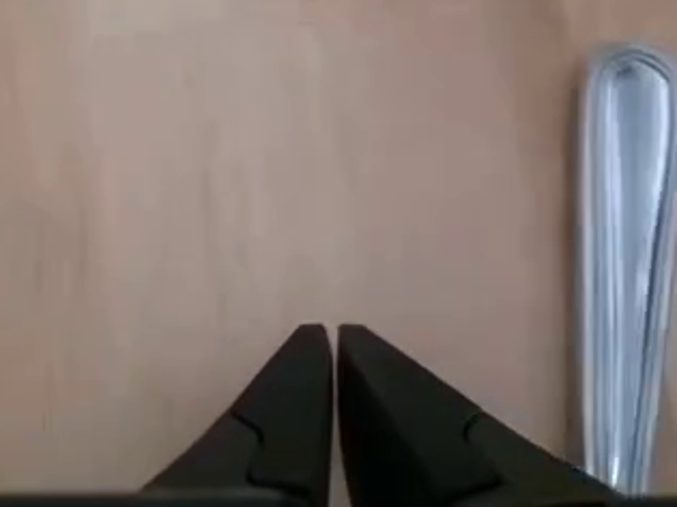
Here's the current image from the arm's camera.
What's the range from the camera to the spot at (x=398, y=402)?
7.8 cm
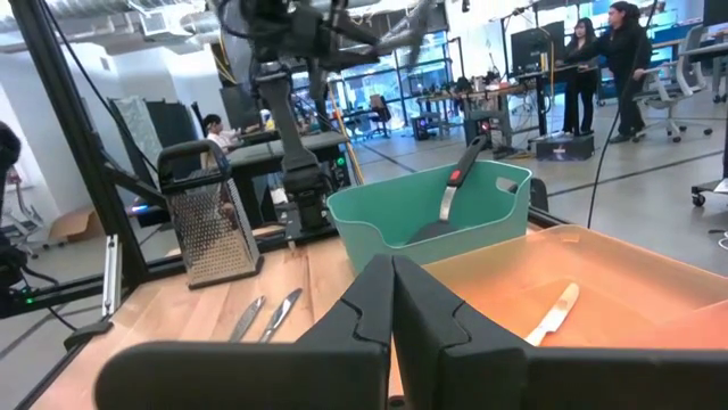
What's the range from the camera to the spot at (x=354, y=306)?
7.1 cm
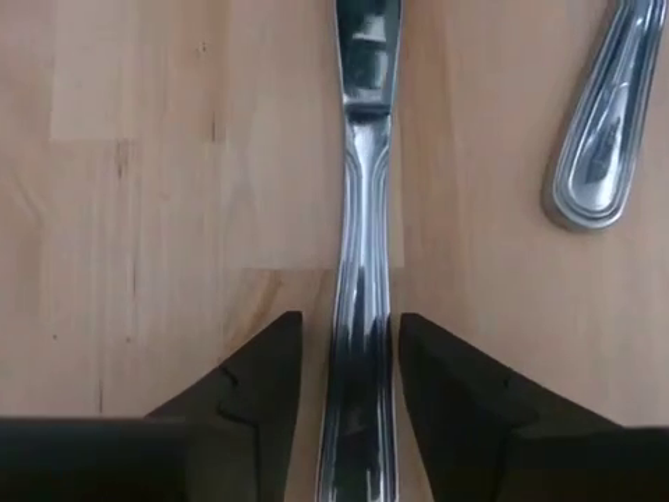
What's the range from the camera to the spot at (x=636, y=237)?
11.5 cm
